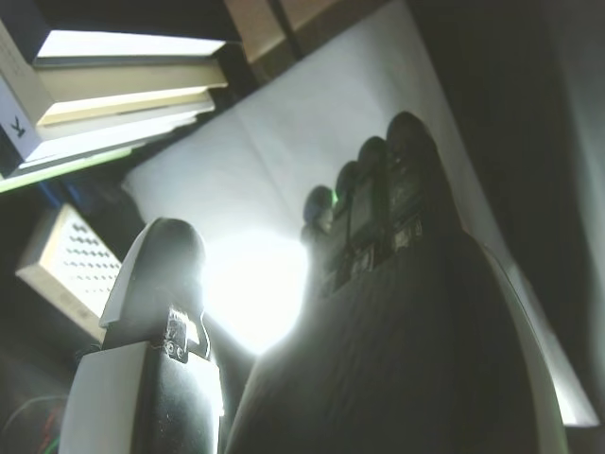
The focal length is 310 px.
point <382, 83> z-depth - 10.5 inches
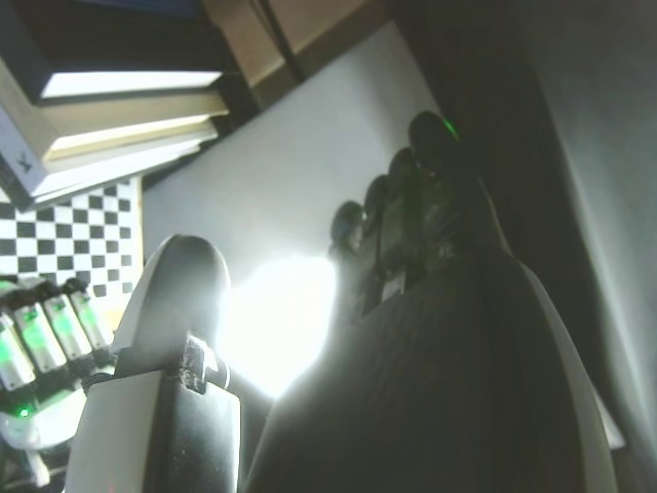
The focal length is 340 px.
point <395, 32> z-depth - 11.3 inches
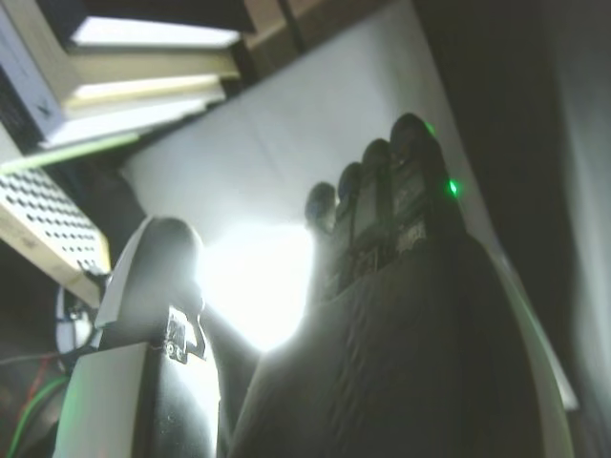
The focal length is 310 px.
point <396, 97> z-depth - 11.2 inches
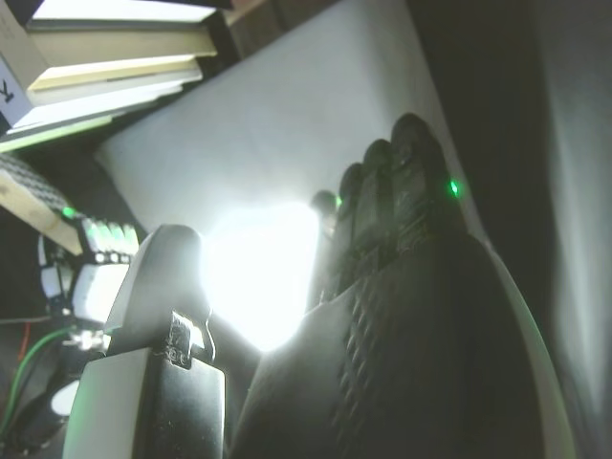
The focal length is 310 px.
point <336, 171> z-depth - 12.9 inches
